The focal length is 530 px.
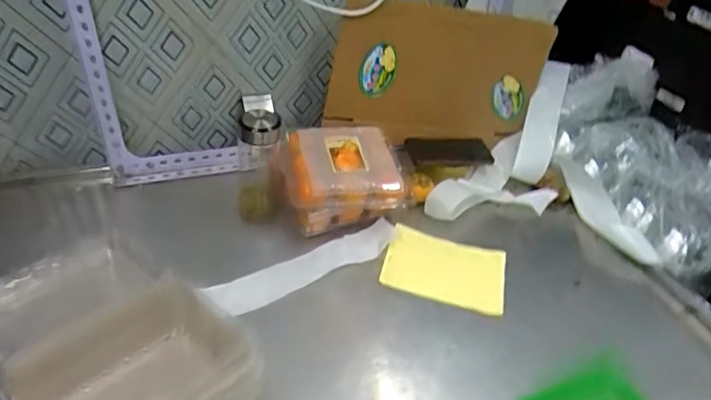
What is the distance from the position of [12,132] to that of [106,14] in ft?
0.83

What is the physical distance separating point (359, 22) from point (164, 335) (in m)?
0.64

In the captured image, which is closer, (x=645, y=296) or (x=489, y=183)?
(x=645, y=296)

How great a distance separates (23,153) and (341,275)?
1.874ft

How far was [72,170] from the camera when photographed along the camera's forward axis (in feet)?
2.99

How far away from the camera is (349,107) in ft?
3.37

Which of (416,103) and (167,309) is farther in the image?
(416,103)

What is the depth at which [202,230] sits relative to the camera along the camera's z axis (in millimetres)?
872

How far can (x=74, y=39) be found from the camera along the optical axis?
0.77 m

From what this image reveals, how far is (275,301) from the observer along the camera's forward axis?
2.486 feet

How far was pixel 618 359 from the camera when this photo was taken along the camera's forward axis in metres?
0.73

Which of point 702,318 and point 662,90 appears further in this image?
point 662,90

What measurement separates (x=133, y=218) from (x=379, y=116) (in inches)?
19.52

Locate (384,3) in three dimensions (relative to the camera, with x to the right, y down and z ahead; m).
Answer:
(0.051, -0.347, 0.946)

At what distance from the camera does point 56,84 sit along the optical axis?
32.48 inches

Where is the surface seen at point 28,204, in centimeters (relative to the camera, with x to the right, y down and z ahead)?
(-54.0, 0.7, 85.1)

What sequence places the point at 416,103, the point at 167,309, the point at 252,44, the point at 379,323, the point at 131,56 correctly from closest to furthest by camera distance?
the point at 167,309 → the point at 379,323 → the point at 131,56 → the point at 252,44 → the point at 416,103

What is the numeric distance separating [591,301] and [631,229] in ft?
0.58

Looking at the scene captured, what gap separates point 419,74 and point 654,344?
1.973 ft

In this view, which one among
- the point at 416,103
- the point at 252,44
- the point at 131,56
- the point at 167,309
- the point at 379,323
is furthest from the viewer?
the point at 416,103

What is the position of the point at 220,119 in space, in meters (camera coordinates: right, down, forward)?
(-0.261, -0.155, 1.008)

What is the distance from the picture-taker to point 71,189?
0.88 metres

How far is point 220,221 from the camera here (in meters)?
0.88
